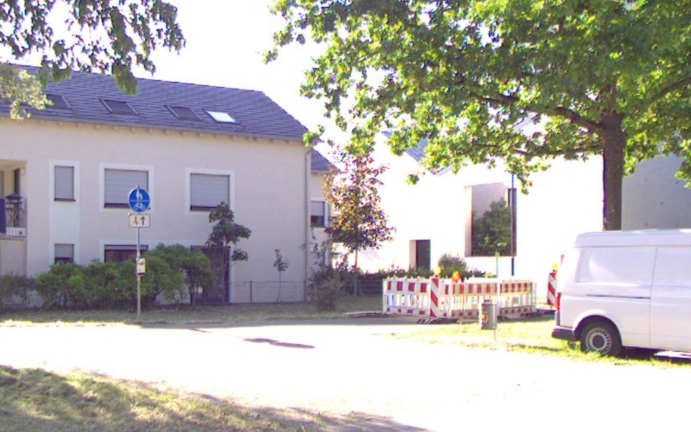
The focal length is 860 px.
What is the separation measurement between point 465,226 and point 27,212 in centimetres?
3125

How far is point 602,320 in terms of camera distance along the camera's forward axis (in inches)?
584

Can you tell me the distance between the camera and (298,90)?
20.7m

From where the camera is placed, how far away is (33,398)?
322 inches

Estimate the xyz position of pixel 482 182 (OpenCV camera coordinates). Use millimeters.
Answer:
(8880, -2106, 59109)

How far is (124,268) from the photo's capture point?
95.7ft

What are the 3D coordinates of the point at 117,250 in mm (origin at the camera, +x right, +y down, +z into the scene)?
(-8937, 1265, 32679)

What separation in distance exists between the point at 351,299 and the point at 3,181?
1461 cm

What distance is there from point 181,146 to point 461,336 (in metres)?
20.4

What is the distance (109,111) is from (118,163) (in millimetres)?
1982

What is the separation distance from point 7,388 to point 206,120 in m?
27.1

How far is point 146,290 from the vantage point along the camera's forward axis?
28.9 m

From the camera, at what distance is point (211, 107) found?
121 feet

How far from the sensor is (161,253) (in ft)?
99.6

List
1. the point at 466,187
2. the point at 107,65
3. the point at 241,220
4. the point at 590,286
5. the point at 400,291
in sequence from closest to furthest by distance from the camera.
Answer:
the point at 107,65 < the point at 590,286 < the point at 400,291 < the point at 241,220 < the point at 466,187

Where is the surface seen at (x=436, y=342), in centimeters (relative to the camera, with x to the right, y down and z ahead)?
(158, 220, 1565)

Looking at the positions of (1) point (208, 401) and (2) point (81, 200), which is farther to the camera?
(2) point (81, 200)

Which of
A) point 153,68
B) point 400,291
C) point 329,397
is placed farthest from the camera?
point 400,291

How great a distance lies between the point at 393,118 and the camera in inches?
929

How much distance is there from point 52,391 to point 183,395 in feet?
4.57

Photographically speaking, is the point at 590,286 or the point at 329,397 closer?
the point at 329,397

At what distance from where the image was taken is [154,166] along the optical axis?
110 ft

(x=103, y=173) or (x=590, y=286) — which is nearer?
(x=590, y=286)
